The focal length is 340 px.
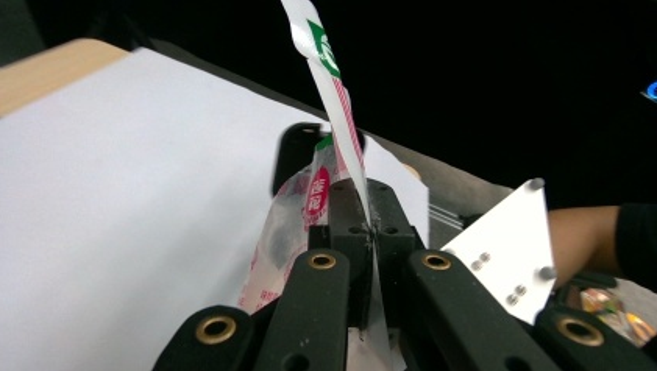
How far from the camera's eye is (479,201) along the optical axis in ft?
5.357

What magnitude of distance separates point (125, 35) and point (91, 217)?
1.421m

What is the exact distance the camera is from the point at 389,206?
0.098 metres

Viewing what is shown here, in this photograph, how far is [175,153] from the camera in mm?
408

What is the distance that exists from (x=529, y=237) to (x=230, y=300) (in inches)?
9.69

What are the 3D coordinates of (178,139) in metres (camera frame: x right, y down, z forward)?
(-0.189, -0.058, 0.426)

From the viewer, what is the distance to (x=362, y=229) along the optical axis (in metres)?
0.086

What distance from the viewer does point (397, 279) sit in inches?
3.11

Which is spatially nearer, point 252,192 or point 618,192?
point 252,192

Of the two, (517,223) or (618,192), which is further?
(618,192)

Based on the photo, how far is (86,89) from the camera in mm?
436

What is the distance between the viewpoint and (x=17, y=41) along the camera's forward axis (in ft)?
4.864

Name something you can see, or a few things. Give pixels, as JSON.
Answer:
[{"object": "thin film", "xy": [333, 92]}]

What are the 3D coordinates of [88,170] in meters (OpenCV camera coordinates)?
(-0.253, -0.016, 0.354)

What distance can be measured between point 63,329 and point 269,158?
10.86 inches

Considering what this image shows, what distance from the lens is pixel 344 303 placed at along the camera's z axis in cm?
5.9

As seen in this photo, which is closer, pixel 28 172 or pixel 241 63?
pixel 28 172

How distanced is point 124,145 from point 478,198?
1585 mm
